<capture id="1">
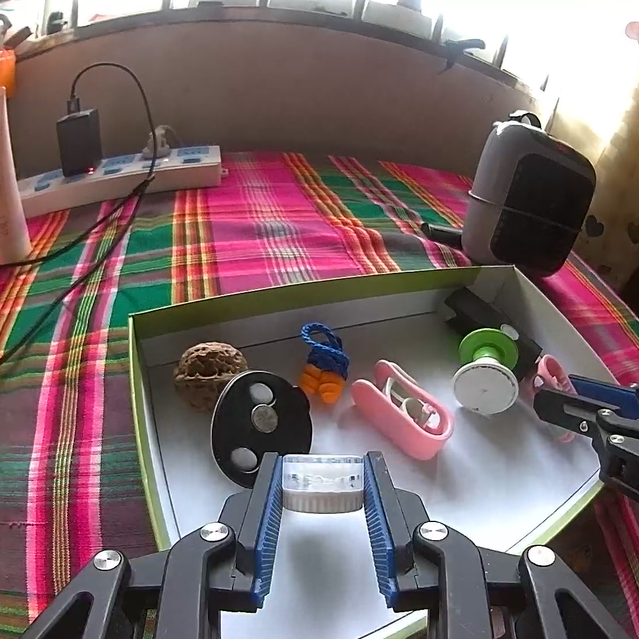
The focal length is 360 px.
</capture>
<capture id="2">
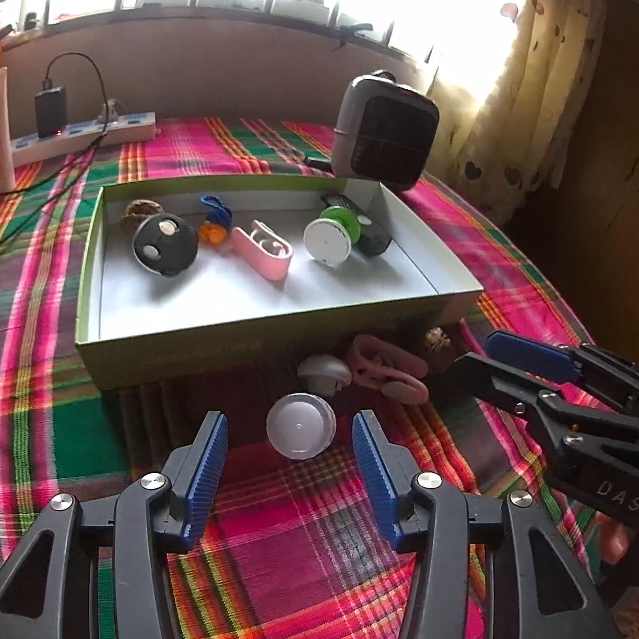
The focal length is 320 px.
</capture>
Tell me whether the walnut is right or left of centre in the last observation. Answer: right
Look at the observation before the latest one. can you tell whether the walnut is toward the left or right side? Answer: left
